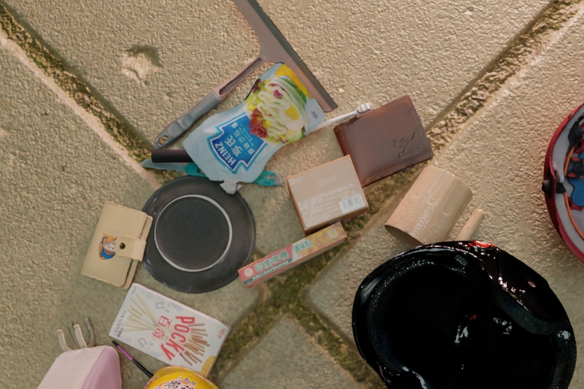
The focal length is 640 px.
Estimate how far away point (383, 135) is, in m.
0.922
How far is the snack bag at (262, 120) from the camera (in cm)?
91.9
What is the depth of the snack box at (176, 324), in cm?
93.0
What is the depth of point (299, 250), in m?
0.893
